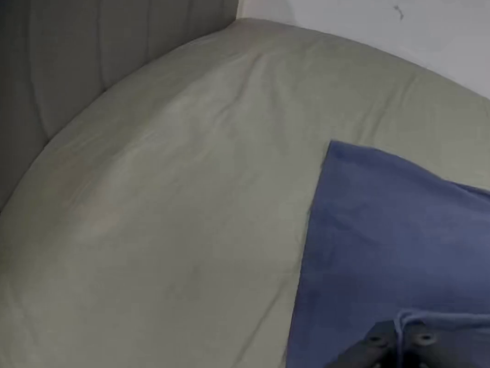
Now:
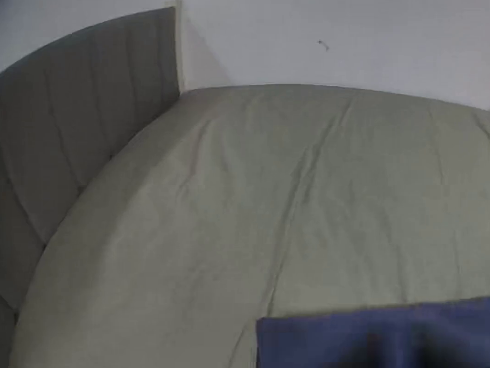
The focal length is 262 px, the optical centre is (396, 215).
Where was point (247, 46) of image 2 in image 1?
out of view
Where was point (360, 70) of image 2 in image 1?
[428, 49]
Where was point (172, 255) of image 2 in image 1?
[196, 185]
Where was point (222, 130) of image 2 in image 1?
[278, 64]
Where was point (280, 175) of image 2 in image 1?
[336, 130]
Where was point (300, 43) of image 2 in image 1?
[377, 3]
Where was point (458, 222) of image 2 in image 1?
out of view
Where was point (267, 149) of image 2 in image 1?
[325, 98]
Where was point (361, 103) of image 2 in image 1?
[424, 81]
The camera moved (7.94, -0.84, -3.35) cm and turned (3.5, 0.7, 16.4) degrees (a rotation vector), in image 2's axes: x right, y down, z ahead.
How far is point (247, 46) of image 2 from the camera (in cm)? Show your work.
Match in image 1: out of view, so can't triangulate
Estimated depth ≈ 74.2 cm
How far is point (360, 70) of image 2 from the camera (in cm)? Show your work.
Match in image 1: (428, 49)
Lens distortion: too large to triangulate
Estimated depth ≈ 92.7 cm
